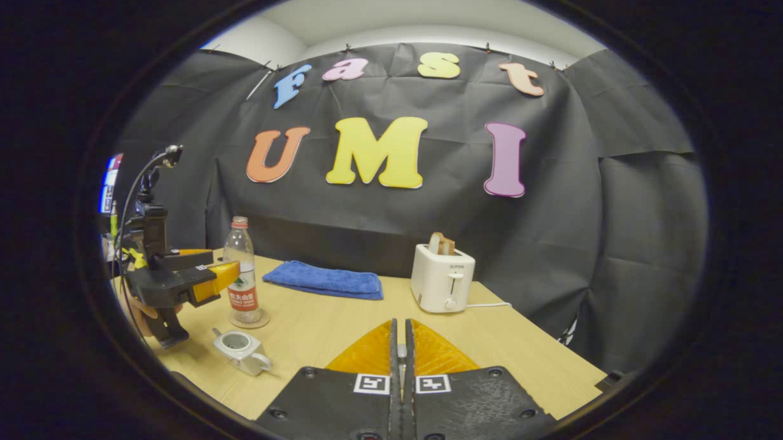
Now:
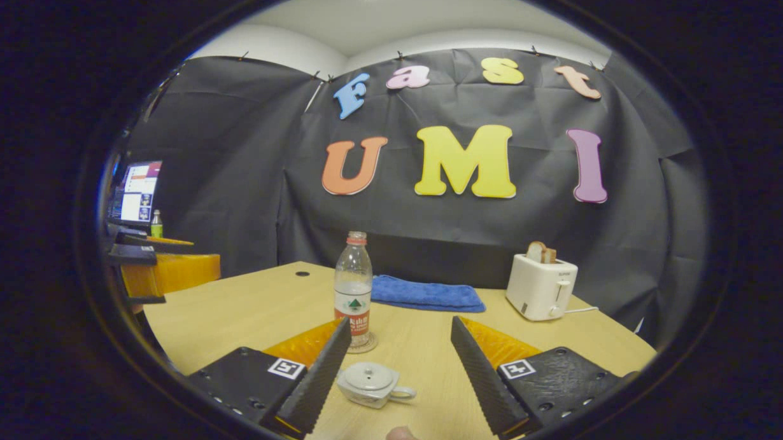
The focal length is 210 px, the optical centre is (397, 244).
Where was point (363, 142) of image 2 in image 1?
[288, 132]
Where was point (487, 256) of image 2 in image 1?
[394, 245]
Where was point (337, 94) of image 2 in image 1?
[277, 84]
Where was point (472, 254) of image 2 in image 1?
[376, 242]
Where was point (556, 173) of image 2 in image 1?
[467, 165]
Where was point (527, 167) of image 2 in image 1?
[438, 159]
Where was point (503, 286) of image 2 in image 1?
[409, 276]
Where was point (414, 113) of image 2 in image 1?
[338, 104]
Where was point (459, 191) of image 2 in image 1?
[366, 180]
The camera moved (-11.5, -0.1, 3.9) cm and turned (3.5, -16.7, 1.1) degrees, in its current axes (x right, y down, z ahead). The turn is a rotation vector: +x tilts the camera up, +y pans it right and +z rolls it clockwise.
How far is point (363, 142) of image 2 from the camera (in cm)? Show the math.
In image 1: (288, 132)
Lens distortion: too large to triangulate
Depth by eye ~ 80.7 cm
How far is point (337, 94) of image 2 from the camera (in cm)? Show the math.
In image 1: (277, 84)
Lens distortion: too large to triangulate
Depth by eye ~ 85.1 cm
